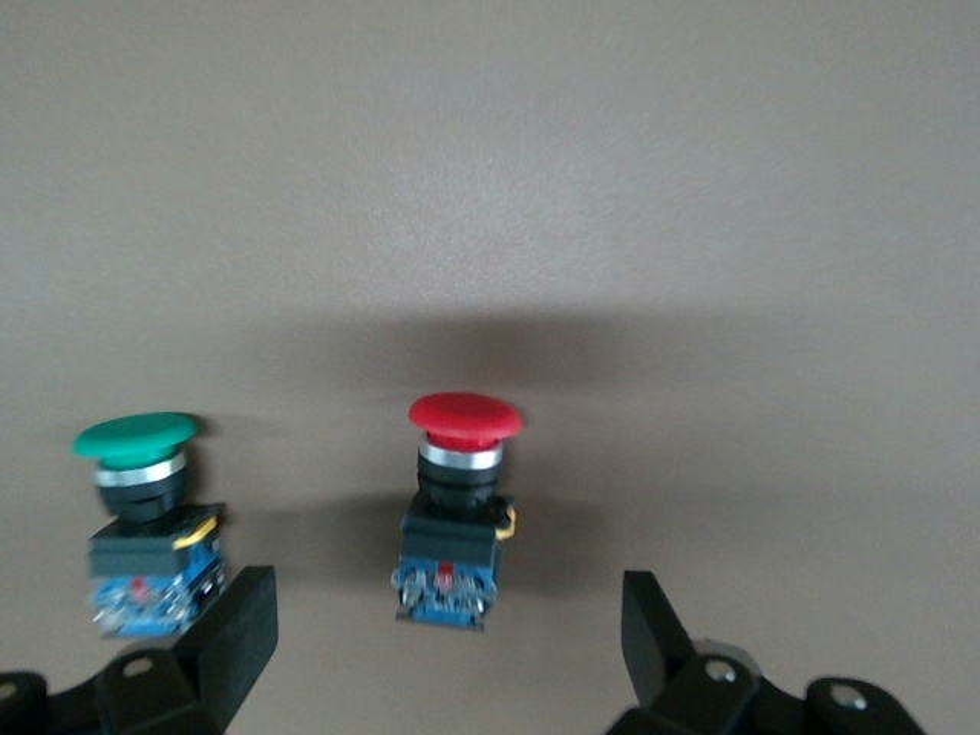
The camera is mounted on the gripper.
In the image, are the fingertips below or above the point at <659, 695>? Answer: Above.
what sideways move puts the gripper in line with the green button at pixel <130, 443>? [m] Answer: 0.114 metres left.
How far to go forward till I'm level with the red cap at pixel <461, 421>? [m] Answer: 0.039 metres.
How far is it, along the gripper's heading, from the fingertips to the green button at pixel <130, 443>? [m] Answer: 0.043 metres.
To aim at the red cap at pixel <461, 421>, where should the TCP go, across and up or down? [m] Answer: 0.000 metres right, 0.038 metres up.
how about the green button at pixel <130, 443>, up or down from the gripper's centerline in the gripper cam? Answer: Up.
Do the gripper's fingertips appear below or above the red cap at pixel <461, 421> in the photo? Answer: Below.
